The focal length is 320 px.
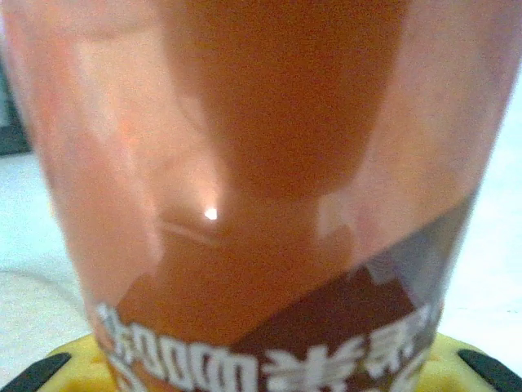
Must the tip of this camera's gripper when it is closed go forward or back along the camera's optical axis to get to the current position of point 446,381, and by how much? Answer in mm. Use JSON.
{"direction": "back", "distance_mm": 39}

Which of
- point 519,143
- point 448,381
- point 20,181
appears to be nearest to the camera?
point 448,381

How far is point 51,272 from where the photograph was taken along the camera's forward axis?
11.58 inches

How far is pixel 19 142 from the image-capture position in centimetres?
26.1

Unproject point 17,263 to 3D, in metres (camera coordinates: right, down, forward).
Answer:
(-0.227, 0.063, 0.301)

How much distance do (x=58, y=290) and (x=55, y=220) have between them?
0.066 metres

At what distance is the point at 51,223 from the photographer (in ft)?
0.953

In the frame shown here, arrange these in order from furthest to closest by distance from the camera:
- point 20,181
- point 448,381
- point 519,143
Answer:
point 20,181
point 519,143
point 448,381

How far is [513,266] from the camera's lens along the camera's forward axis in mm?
215

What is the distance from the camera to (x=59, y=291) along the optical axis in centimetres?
29.4

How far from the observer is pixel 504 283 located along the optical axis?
21.7 cm

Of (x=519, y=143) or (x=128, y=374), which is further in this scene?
(x=519, y=143)

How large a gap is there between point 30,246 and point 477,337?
0.379 metres

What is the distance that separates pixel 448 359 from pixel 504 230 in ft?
0.667

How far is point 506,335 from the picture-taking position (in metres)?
0.218

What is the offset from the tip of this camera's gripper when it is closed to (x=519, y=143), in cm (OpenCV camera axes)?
(17.1, -7.0, 11.6)

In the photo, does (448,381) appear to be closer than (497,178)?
Yes

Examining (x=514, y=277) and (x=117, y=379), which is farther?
(x=514, y=277)

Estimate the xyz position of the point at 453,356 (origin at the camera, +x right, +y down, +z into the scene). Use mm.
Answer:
(37, 30, 60)

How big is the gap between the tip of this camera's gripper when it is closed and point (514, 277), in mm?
213

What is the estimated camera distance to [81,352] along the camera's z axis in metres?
0.063

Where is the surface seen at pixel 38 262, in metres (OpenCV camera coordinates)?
(-0.205, 0.061, 0.297)

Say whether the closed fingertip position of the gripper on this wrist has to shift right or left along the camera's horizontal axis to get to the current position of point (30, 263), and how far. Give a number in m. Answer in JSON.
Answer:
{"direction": "left", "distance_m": 0.216}

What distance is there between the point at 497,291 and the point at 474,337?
0.036 meters

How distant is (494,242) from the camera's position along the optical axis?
0.216m

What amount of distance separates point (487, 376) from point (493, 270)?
8.08 inches

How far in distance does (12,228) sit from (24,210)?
0.023 m
